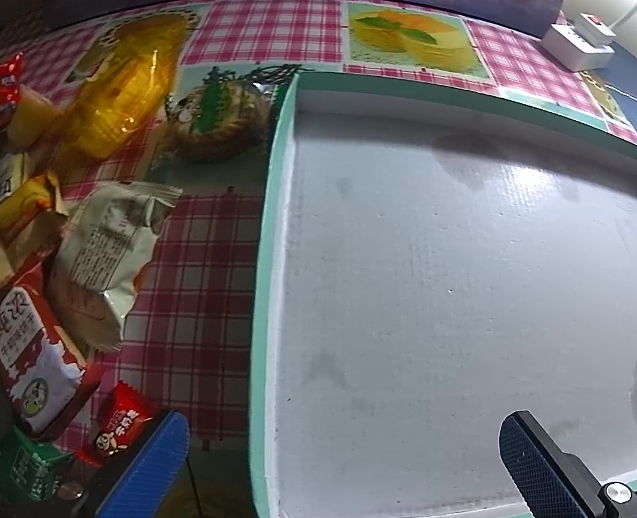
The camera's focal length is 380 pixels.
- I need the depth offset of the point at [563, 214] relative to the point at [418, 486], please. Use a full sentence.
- Depth-wise, the point at [563, 214] exceeds the point at [418, 486] by 6.6 centimetres.
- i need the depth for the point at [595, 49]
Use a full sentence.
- The distance from the camera to the point at [595, 49] is 27.4 centimetres.
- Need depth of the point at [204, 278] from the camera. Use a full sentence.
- The point at [204, 278] appears at a camera distance of 17.3 centimetres.
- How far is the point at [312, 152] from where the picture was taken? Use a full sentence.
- From where the picture was taken, the point at [312, 152] is about 20.5 centimetres away.
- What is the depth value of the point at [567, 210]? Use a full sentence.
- The point at [567, 210] is at a depth of 20.0 centimetres.
